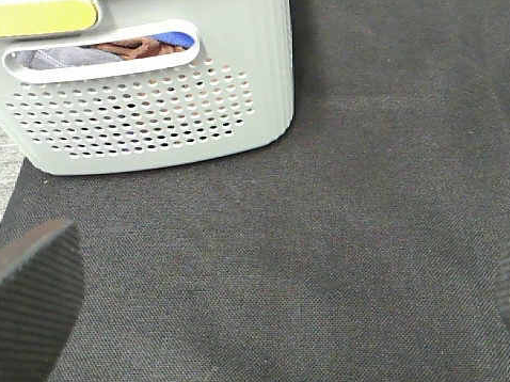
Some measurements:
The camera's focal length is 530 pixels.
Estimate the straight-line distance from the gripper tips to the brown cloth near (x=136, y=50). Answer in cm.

Around 38.8 cm

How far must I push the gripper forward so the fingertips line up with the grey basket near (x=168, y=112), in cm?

Around 26.3 cm

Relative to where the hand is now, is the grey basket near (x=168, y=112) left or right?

Left

